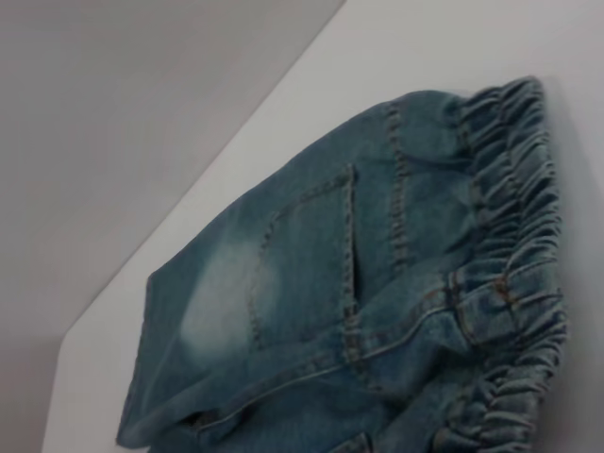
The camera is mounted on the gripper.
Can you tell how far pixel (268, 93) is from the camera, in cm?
54.9 cm.

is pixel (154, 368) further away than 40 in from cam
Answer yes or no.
No.

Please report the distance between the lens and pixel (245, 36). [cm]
48.7 cm.

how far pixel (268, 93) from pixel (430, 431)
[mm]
382 mm.

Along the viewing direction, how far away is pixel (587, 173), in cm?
24.5 cm.

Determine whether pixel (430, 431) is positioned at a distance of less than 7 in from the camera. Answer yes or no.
No.

